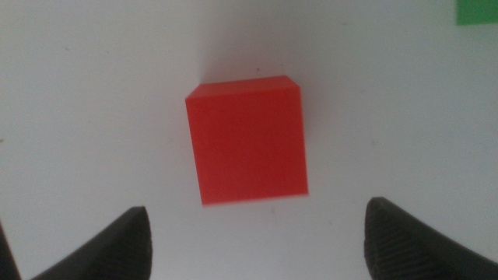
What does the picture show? A red cube sits on a pale surface between two dark gripper fingers, with part of a green object at the upper right edge.
What horizontal-and-vertical displacement aligns the gripper with the red cube near column 248, row 140? No need to be exact. left by 0cm and up by 2cm
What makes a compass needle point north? The needle is a small magnet that lines up with Earth's magnetic field.
With 4.1cm more along my pointing direction, would I still be short of the green cube near column 475, row 12? Write 1 for yes and 0 for no. 1
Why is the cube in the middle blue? The cube in the middle is red, not blue.
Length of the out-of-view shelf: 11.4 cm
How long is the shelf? 11.4 cm.
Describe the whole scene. The camera looks down at a pale, slightly shiny surface with a red cube near the middle. Part of a green object shows at the upper right edge. Two dark, blurry gripper fingers reach in from the bottom.
